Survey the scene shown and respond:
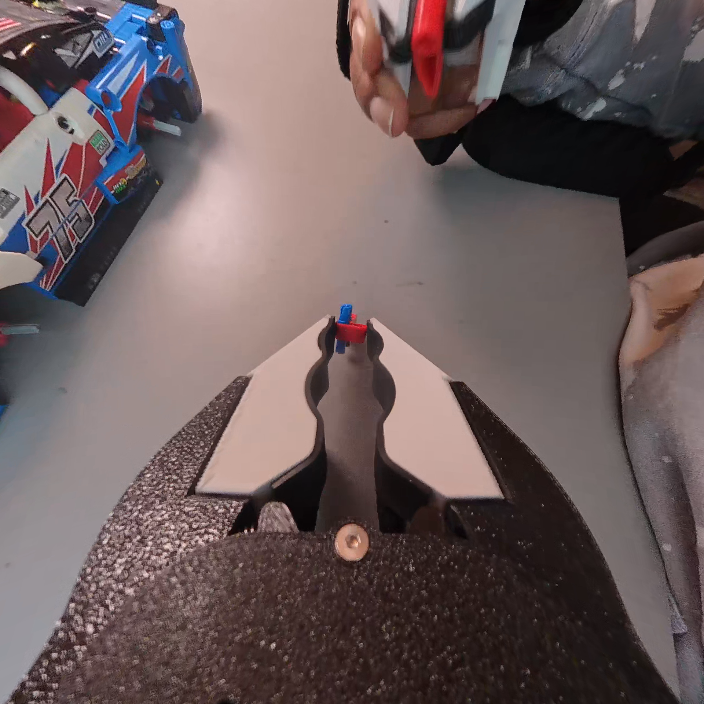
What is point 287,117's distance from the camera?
226mm

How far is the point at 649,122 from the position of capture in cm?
21.9

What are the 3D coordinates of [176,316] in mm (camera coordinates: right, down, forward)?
(-99, -20, 166)

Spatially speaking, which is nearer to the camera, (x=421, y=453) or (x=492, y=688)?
(x=492, y=688)

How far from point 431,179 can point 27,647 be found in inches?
12.89

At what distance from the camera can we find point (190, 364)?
0.159m

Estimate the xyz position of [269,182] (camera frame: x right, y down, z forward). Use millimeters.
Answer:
(-57, -117, 204)

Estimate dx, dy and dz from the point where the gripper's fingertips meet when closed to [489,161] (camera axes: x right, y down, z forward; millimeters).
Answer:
(106, -132, 75)

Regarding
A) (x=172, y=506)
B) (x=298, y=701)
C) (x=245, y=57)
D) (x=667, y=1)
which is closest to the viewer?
(x=298, y=701)

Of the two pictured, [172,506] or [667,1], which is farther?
[667,1]

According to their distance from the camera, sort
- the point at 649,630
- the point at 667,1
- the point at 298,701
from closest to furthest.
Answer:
the point at 298,701, the point at 649,630, the point at 667,1

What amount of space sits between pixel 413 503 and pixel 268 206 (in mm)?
198

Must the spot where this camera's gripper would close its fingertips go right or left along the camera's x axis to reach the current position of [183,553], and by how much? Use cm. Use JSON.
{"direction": "left", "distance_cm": 3.1}

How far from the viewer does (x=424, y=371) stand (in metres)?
0.100

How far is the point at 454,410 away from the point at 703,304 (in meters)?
0.195

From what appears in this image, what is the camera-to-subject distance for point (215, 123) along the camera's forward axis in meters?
0.216

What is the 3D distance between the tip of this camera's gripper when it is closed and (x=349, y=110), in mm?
198

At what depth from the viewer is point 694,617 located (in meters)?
0.138

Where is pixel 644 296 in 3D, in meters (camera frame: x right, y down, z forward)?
(0.205, -0.039, 0.207)

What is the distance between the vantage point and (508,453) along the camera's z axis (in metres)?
0.072

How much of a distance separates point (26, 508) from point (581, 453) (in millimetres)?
276

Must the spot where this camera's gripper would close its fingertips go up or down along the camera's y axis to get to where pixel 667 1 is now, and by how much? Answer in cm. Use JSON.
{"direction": "up", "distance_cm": 18.7}

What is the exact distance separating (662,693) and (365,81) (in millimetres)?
180

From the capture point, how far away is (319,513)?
143 mm

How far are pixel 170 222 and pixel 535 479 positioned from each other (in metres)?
0.224

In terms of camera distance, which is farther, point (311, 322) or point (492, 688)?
point (311, 322)

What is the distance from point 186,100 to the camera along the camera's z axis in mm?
198
